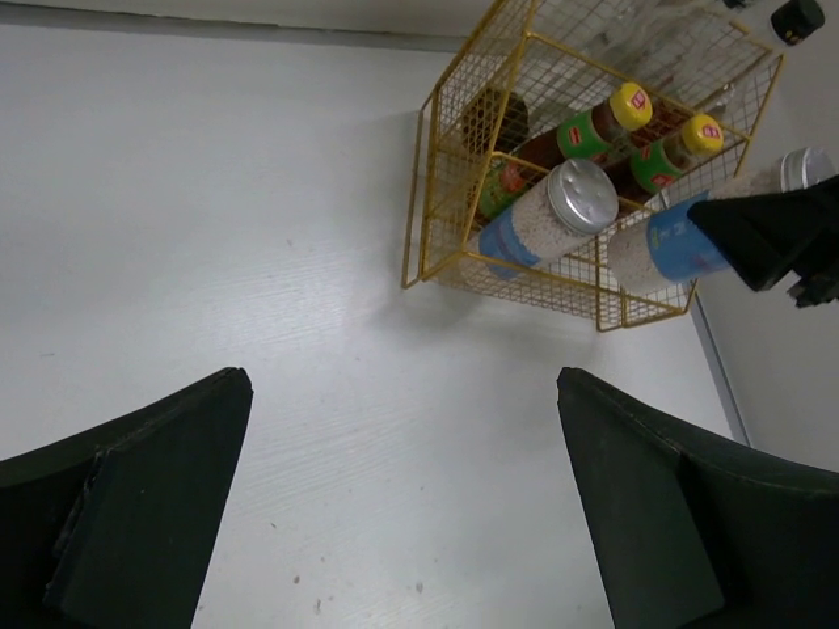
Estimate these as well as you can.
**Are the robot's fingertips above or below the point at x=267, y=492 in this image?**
Above.

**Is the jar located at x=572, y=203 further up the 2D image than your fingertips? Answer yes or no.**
Yes.

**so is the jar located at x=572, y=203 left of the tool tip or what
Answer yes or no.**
No.

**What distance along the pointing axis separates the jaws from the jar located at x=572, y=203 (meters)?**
0.211

